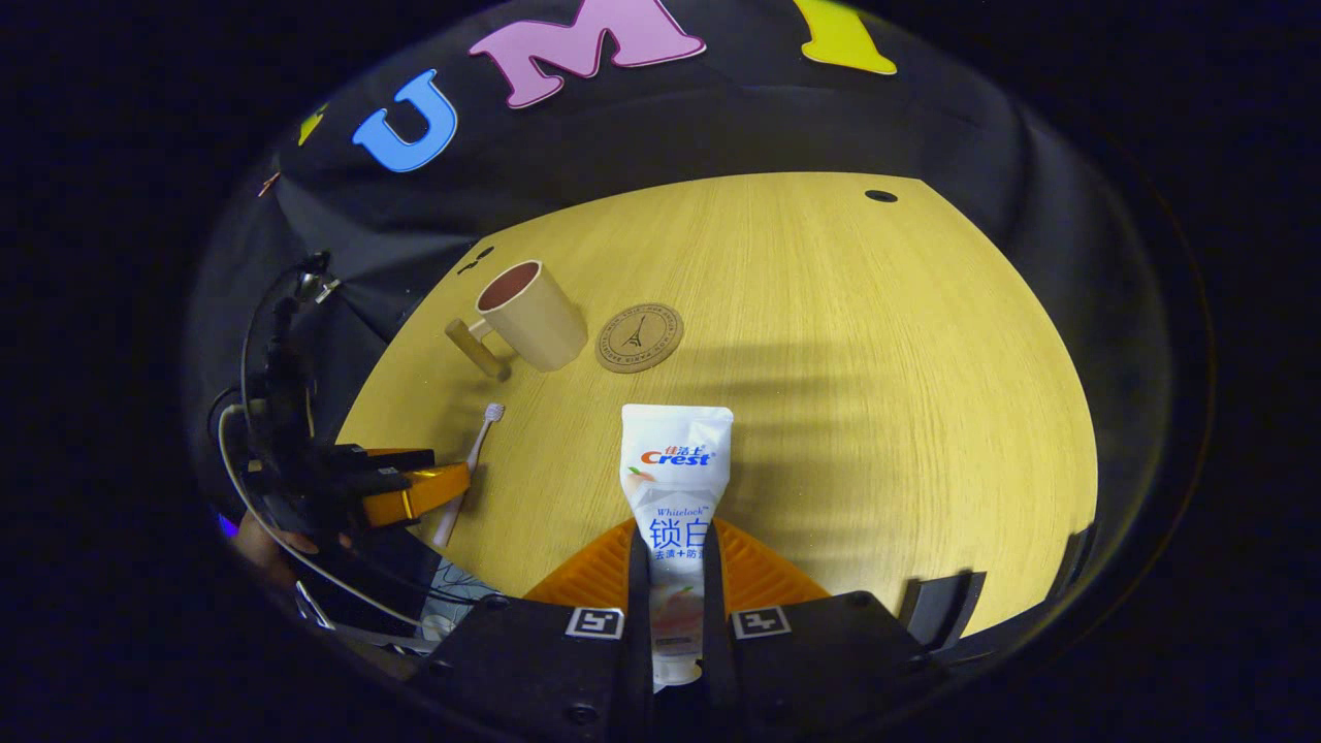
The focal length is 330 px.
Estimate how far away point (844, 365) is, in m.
0.227
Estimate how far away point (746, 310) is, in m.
0.297
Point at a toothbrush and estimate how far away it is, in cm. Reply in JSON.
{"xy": [492, 409], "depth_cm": 31.2}
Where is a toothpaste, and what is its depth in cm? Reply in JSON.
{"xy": [676, 437], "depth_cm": 14.2}
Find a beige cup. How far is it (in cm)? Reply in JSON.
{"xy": [524, 308], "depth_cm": 26.3}
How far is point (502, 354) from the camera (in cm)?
38.0
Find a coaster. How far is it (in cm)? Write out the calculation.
Position in the image: (640, 338)
Endpoints: (597, 352), (681, 324)
Size in pixels = sqrt((681 - 597)^2 + (352 - 324)^2) = 89 px
True size ≈ 8.9 cm
Depth = focal length * true size / size in pixels = 330 * 8.9 / 89 = 33.0 cm
